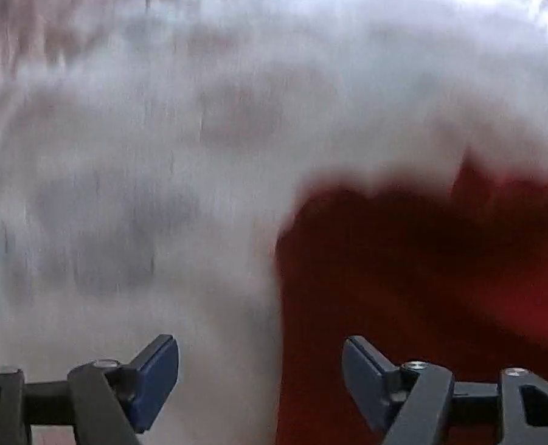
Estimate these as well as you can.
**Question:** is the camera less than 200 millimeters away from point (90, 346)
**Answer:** No

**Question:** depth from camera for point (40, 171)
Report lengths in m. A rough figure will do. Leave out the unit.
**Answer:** 0.42

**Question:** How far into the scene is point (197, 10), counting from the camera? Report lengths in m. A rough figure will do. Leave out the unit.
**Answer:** 0.77

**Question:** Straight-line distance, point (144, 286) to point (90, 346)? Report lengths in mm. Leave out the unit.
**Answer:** 59

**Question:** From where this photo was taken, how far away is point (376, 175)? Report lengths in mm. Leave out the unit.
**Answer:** 416

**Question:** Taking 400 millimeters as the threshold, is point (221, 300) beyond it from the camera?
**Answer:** No

